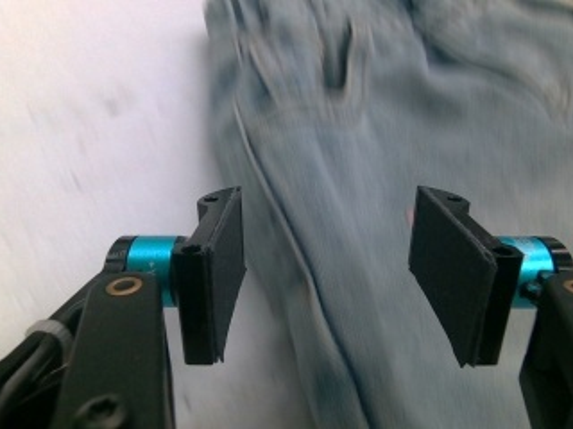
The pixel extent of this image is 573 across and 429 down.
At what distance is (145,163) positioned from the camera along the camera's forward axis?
0.150 metres

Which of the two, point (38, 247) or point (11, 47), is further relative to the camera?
point (11, 47)

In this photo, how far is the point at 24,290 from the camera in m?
0.114

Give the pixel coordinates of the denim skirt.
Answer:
[470,99]

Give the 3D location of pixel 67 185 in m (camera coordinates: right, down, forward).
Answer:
(-0.077, -0.010, 0.137)

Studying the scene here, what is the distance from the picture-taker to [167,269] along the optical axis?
7.7 centimetres

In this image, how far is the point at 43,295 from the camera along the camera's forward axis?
114 millimetres

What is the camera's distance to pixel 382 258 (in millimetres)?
135

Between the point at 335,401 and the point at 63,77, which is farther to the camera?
the point at 63,77

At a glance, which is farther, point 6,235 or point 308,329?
point 6,235

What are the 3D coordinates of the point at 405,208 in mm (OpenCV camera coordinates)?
(50, -3, 161)

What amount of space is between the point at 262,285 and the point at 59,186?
0.269 ft

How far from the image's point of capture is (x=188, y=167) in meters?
0.153

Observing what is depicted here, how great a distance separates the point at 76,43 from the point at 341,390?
0.187 metres

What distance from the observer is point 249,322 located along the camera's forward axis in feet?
0.366

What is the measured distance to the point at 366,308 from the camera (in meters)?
0.115

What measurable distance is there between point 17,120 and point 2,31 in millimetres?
60

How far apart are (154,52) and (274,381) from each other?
161 mm
